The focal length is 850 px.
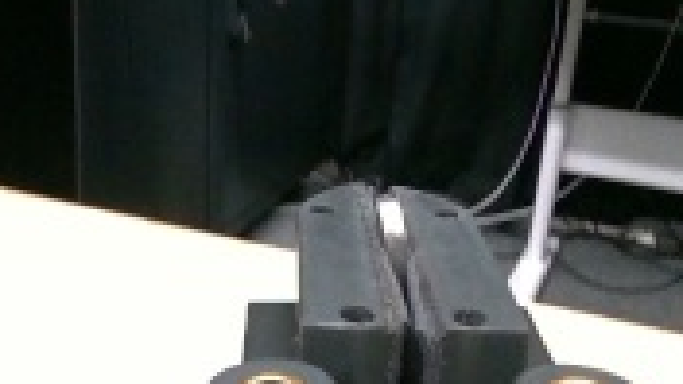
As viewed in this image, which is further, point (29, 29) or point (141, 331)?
point (29, 29)

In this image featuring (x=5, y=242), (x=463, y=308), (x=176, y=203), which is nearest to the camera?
(x=463, y=308)

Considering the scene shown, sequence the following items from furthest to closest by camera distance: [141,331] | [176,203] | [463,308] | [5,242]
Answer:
[176,203], [5,242], [141,331], [463,308]

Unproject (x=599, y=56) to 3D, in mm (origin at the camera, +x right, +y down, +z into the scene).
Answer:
(564, -298, 1880)

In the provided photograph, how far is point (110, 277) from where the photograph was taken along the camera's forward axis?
504mm

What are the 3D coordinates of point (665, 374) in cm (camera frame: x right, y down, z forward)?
(16.6, 9.4, 44.0)

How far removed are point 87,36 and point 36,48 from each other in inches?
3.66

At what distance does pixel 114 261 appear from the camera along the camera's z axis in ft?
1.712

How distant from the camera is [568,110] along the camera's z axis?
174.3cm

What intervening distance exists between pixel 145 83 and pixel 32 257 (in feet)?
3.636

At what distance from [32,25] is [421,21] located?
0.938 meters

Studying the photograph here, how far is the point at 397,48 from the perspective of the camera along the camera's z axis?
6.927ft

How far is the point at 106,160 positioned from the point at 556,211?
43.29 inches

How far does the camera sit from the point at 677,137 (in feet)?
5.587

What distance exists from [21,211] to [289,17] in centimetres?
134.4

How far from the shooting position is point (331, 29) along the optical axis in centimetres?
211.5

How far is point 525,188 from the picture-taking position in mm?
2043

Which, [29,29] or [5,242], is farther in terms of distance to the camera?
[29,29]

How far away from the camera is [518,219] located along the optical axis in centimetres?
206.0

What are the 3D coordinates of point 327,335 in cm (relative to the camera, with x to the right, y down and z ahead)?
(-0.1, 1.3, 7.7)

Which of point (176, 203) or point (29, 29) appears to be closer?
point (29, 29)

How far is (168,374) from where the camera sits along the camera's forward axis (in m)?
0.416

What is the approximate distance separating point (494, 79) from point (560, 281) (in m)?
0.510
